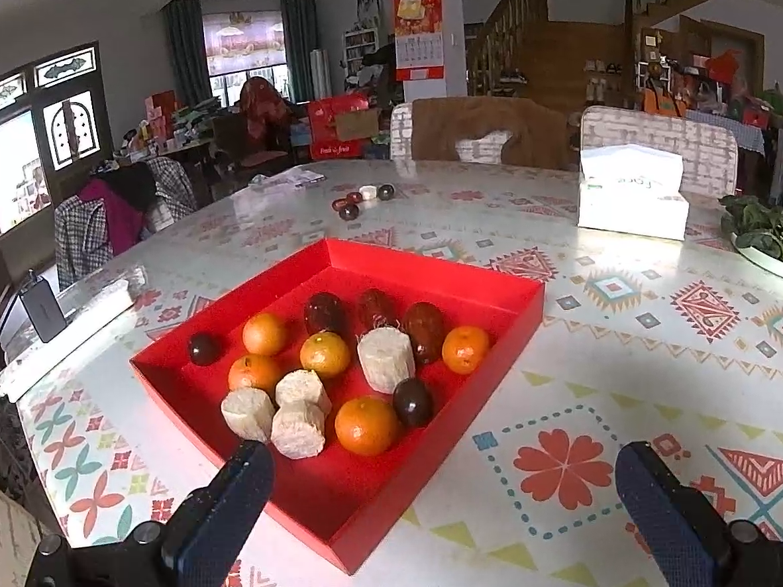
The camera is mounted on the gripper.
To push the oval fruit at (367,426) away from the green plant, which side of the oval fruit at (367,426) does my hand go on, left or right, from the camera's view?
Right.

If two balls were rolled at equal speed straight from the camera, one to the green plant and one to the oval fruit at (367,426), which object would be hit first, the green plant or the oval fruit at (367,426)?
The oval fruit.

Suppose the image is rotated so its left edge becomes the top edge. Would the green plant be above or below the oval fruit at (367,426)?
Below.

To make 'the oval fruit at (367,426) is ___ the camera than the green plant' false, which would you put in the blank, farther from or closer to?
Farther from.

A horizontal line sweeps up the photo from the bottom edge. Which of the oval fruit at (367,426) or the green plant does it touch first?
The oval fruit.

